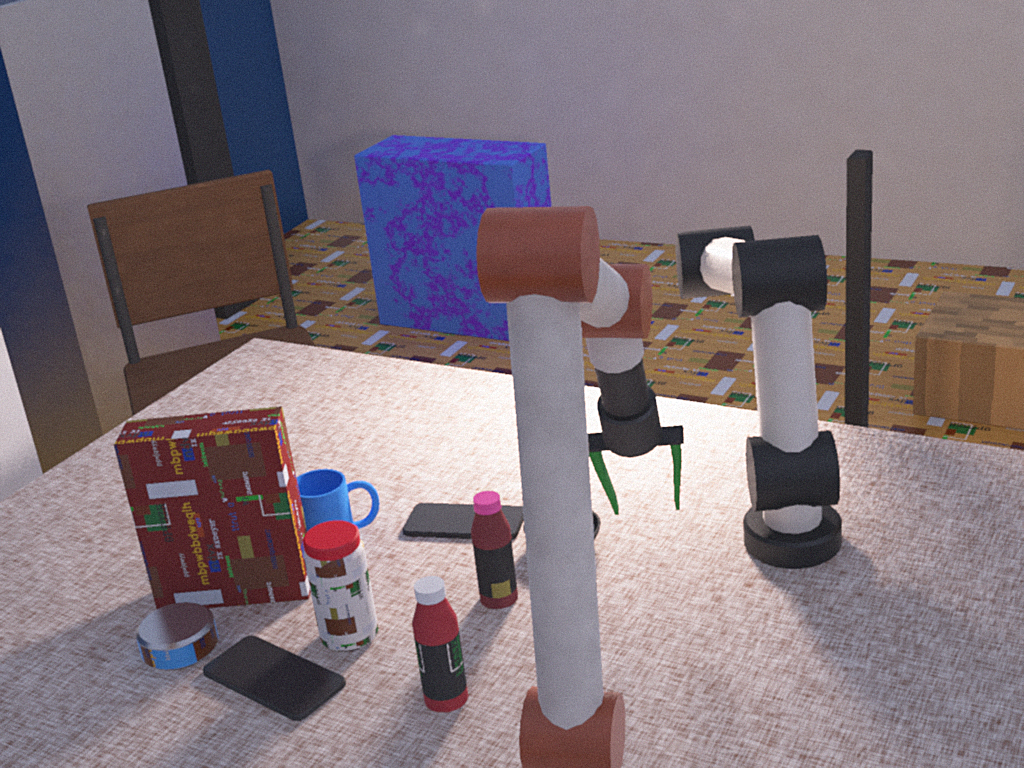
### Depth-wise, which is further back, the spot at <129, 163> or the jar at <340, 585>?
Ranking the spot at <129, 163> and the jar at <340, 585> by depth, the farther comes out as the spot at <129, 163>.

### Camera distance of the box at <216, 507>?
In this image, the depth of the box at <216, 507> is roughly 150cm.

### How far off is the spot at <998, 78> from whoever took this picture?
From where the picture was taken, the spot at <998, 78> is about 409cm away.

